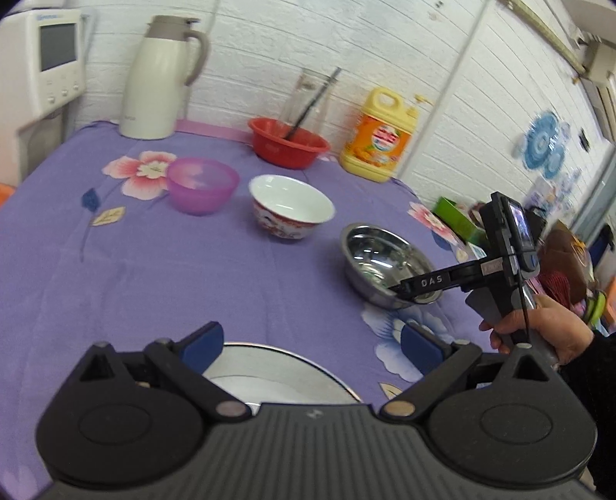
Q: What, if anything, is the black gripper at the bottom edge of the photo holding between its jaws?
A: It is holding nothing.
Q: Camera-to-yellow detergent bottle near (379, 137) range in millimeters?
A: roughly 647 mm
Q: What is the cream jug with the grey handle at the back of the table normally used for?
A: Holding and pouring drinks.
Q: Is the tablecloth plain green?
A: No, it is purple with flowers.
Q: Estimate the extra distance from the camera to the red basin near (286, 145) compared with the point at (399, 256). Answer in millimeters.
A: roughly 125 mm
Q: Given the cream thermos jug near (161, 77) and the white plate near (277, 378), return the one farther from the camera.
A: the cream thermos jug
